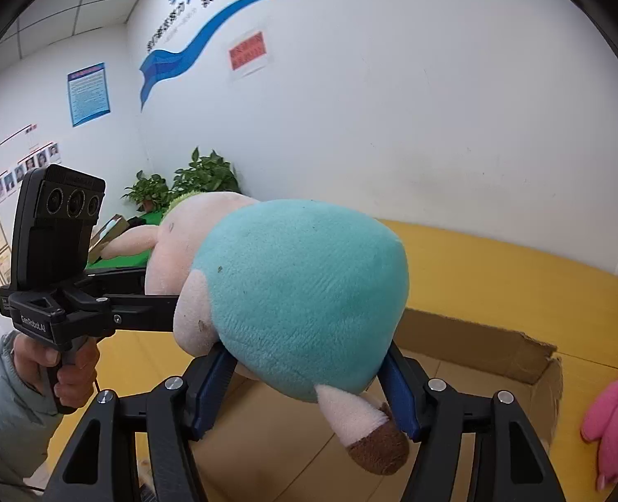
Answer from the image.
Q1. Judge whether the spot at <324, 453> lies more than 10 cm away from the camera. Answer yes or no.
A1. Yes.

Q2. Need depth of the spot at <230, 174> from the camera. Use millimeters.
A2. Approx. 1184 mm.

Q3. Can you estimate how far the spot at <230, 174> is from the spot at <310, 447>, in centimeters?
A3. Approx. 119.9 cm.

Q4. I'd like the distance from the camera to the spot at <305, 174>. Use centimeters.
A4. Approx. 95.0 cm.

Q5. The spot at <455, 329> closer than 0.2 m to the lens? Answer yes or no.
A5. No.

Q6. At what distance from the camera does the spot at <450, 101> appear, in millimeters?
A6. Approx. 517 mm.

